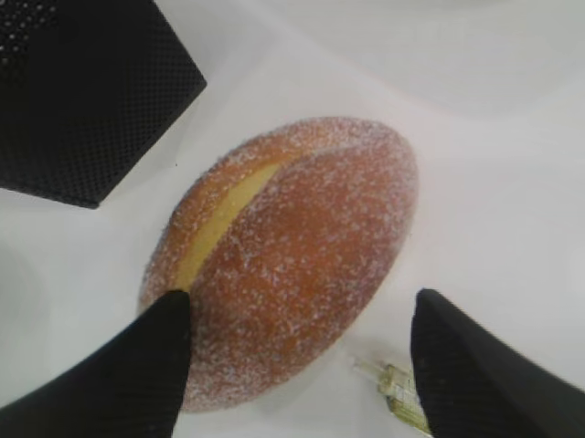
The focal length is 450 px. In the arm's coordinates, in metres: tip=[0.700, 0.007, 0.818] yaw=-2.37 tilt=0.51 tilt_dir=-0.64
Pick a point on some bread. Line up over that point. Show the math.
Bread: at (293, 265)
Where the gripper would land: (301, 322)
Error right in the image ~ -0.002 m
Error up in the image ~ 0.015 m
Image right, in the arm's axes = (cos(yaw), sin(yaw)) = (cos(-2.37), sin(-2.37)) = (-0.717, -0.697)
Image up, in the arm's axes = (-sin(yaw), cos(yaw)) = (0.697, -0.717)
Move = error right * image right + error up * image up = -0.002 * (-0.717, -0.697) + 0.015 * (0.697, -0.717) = (0.012, -0.009) m
Goal = tip + move = (0.700, 0.007) + (0.012, -0.009) = (0.712, -0.002) m
Distance to move = sqrt(0.012**2 + (-0.009)**2) = 0.015 m
Lined up already (within 0.02 m)? 0.015 < 0.02, so yes
